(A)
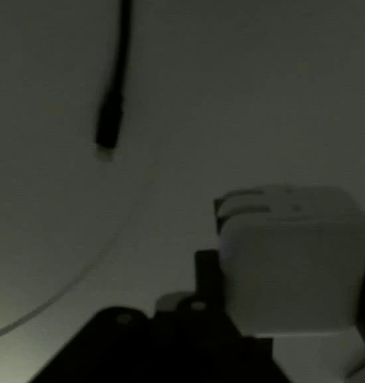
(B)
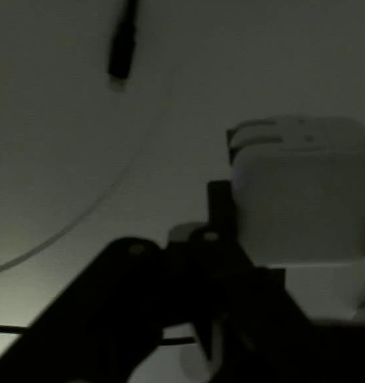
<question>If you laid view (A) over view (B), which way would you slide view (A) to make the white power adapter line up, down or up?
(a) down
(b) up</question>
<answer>(b)</answer>
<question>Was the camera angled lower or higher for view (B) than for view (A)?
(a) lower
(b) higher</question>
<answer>(a)</answer>
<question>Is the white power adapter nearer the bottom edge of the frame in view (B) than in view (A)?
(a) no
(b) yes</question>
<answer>(a)</answer>
